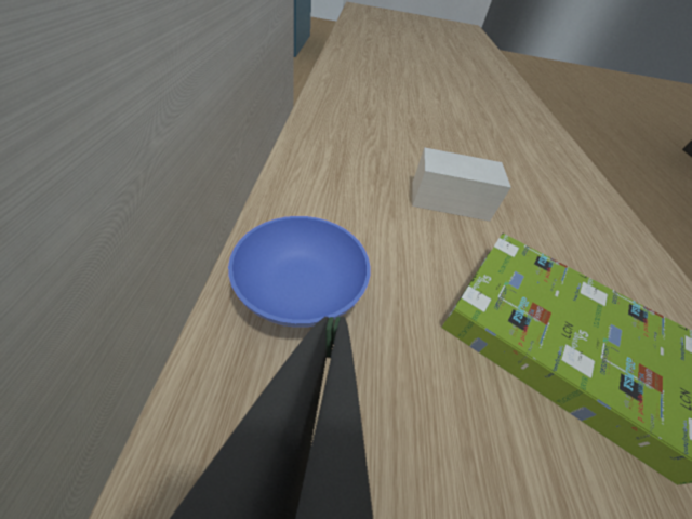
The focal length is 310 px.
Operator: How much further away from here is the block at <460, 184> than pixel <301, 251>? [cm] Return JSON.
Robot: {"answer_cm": 4.9}
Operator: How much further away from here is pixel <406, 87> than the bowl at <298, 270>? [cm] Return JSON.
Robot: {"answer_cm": 35.6}
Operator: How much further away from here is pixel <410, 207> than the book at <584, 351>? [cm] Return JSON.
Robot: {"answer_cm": 14.0}
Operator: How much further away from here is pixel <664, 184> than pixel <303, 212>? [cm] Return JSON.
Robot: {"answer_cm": 166.7}
